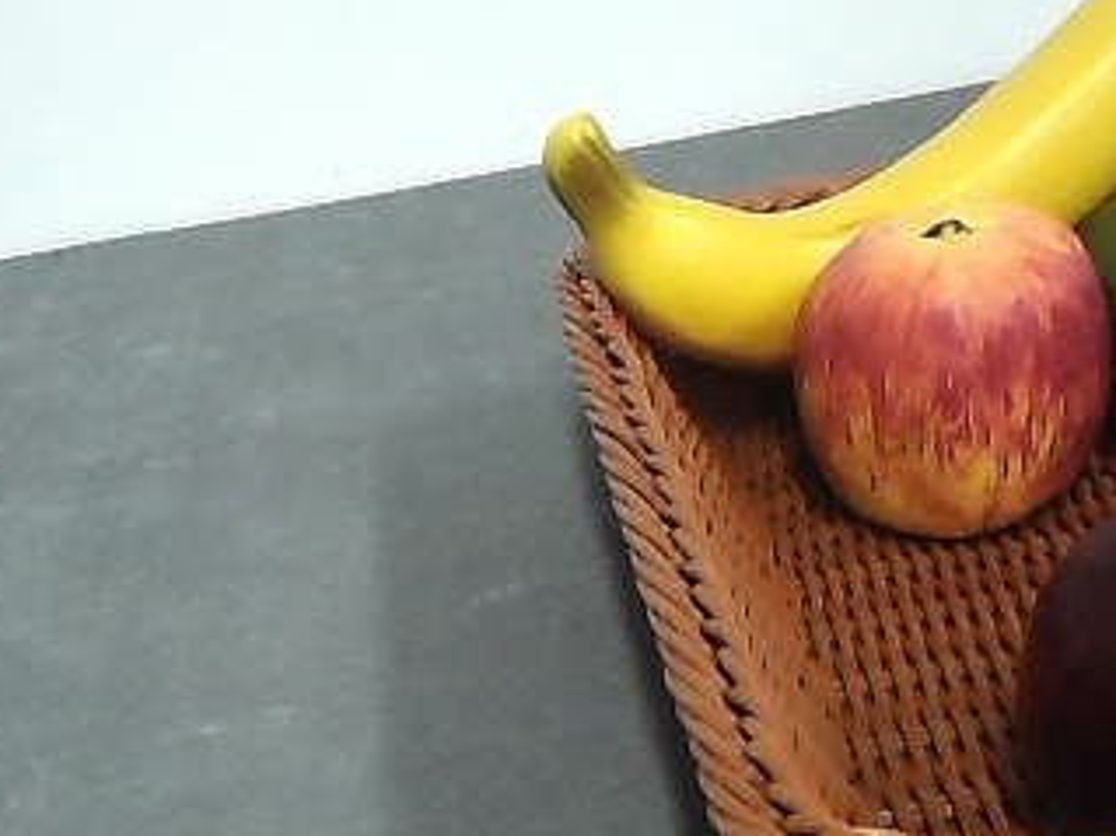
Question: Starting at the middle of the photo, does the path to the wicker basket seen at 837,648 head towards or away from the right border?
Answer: Towards

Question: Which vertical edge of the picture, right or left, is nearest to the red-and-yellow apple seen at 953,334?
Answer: Right

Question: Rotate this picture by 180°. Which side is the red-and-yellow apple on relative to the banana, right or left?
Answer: Left

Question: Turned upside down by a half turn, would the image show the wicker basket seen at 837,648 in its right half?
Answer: No

